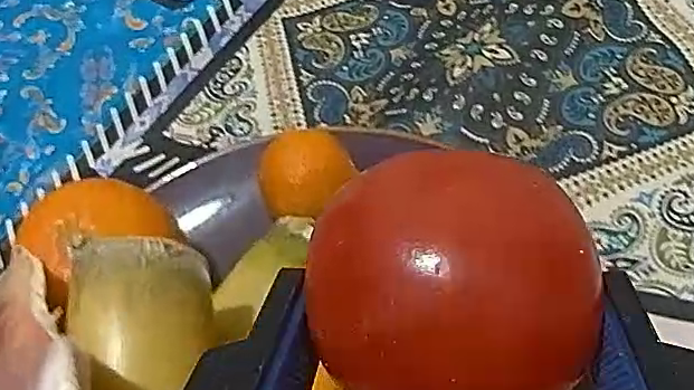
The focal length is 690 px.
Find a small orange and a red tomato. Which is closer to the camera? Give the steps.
Small orange: at (302, 165), depth: about 21.2 cm
Red tomato: at (452, 272), depth: about 9.6 cm
Comparison: 9.6 < 21.2
Closer to the camera: red tomato
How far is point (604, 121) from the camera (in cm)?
25.4
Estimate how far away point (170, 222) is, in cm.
20.6
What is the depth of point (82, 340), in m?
0.135
